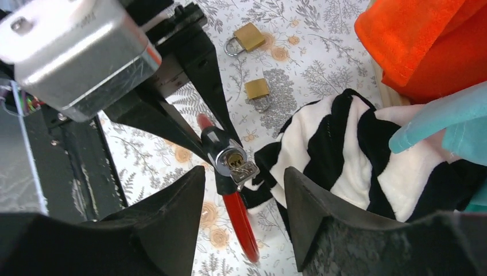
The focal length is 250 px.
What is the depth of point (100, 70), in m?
0.09
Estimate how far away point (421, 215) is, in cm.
27.2
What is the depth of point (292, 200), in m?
0.12
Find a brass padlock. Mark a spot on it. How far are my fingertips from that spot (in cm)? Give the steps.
Where the fingertips would meet: pixel (244, 171), depth ~ 14.9 cm
Brass padlock: pixel (249, 37), depth ~ 45.3 cm
Forward = object depth - fingertip depth = 45.3 - 14.9 = 30.4 cm
Right of the fingertips ~ 0.7 cm
Down from the fingertips ~ -20.7 cm
Distance = sqrt(forward**2 + right**2 + down**2) = sqrt(30.4**2 + 0.7**2 + (-20.7)**2) = 36.8 cm
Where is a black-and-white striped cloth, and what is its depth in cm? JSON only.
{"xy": [411, 183], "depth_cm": 28.2}
